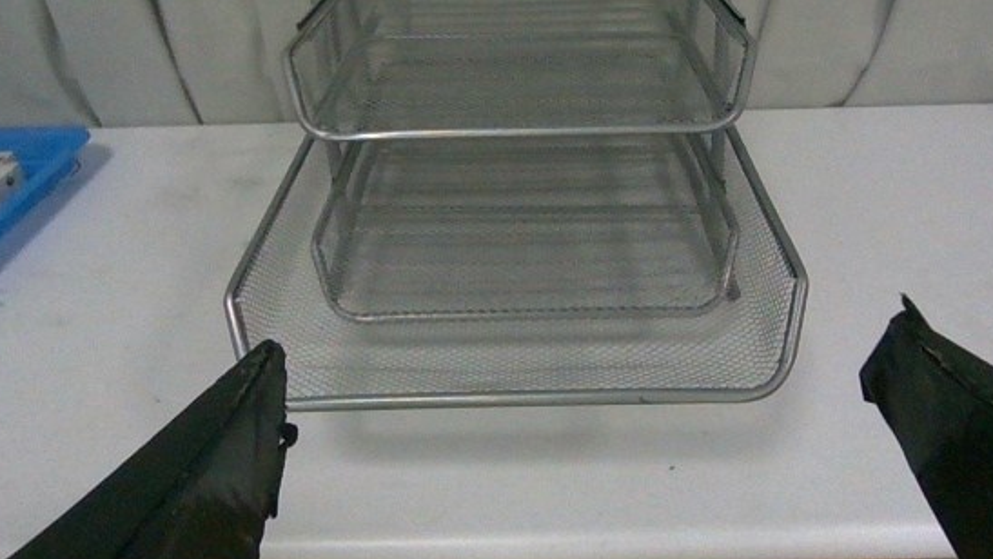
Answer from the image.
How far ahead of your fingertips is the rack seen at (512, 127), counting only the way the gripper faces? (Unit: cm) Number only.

23.8

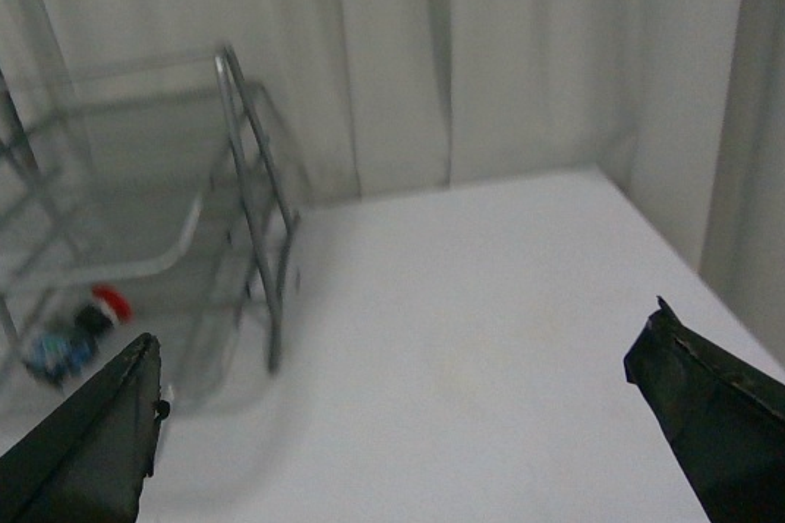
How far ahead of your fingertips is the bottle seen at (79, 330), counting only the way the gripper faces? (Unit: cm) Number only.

25.1

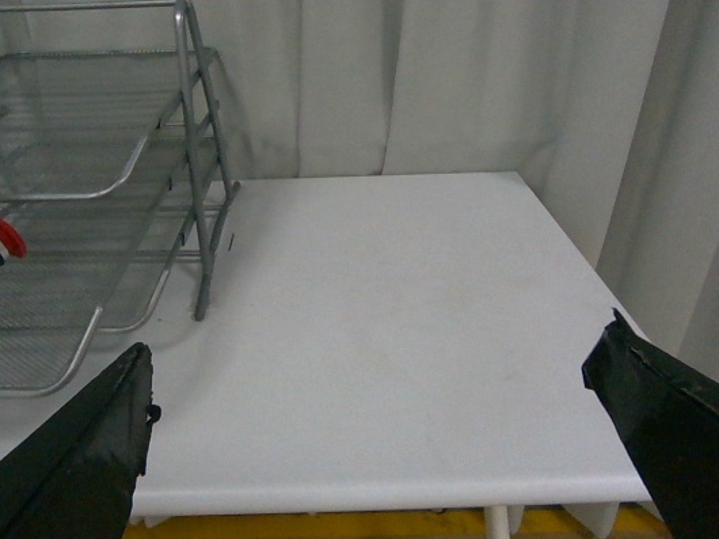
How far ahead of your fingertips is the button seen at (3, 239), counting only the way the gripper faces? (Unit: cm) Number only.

23.8

